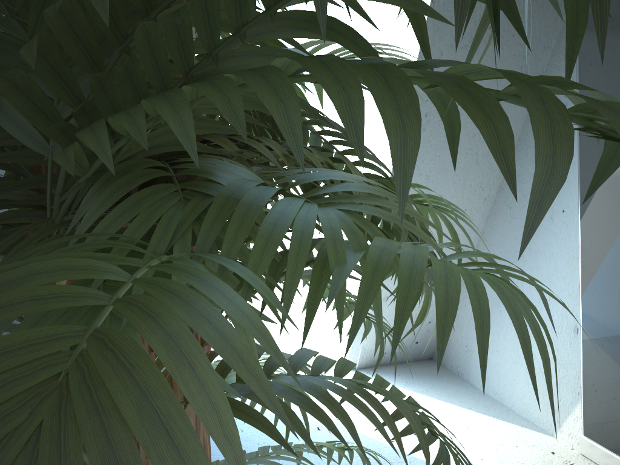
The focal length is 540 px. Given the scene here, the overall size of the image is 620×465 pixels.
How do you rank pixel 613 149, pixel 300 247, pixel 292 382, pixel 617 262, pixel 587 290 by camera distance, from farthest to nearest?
pixel 587 290 > pixel 617 262 > pixel 292 382 > pixel 300 247 > pixel 613 149

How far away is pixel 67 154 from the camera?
25 cm

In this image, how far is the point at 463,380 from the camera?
230cm

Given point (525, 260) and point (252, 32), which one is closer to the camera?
point (252, 32)

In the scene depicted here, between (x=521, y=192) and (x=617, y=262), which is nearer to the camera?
(x=617, y=262)

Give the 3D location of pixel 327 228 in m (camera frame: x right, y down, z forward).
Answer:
(0.01, 0.00, 0.29)

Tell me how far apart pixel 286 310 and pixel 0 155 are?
28 cm

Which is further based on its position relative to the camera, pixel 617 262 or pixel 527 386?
pixel 527 386

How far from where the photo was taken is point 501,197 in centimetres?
196

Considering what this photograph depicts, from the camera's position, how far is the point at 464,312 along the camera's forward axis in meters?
2.28

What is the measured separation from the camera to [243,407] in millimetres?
404

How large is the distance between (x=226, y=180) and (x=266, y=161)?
23 centimetres

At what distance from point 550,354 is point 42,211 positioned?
1.69 meters

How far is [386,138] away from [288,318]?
167cm

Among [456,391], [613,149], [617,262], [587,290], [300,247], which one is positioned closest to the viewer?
[613,149]

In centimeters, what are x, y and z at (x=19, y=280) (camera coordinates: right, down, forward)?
(-10, 2, 18)

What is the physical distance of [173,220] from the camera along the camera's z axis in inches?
11.8

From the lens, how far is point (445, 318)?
24 cm

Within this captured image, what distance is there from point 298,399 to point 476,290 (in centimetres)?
21

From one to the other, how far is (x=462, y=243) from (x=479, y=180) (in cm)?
30

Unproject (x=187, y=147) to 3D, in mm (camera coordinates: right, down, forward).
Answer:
(-48, -33, 209)

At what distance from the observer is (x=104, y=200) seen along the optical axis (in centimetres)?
30

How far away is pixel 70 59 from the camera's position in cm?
37
